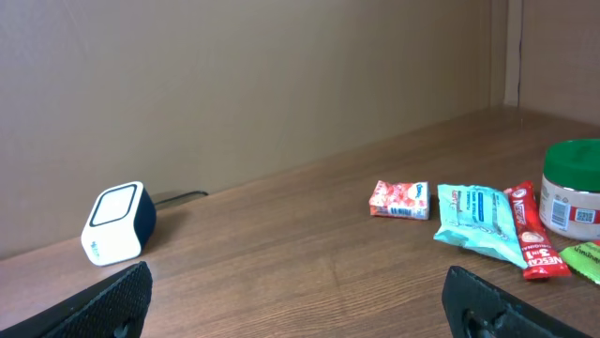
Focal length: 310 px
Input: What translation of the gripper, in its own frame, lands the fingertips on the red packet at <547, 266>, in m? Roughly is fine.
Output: 0.23 to the right; 0.13 down; 0.15 forward
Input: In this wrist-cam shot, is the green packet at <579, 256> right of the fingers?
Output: yes
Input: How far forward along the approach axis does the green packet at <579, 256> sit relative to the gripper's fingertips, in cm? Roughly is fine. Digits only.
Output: 15
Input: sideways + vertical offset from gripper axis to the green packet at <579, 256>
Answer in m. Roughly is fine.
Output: 0.26 to the right; 0.12 down
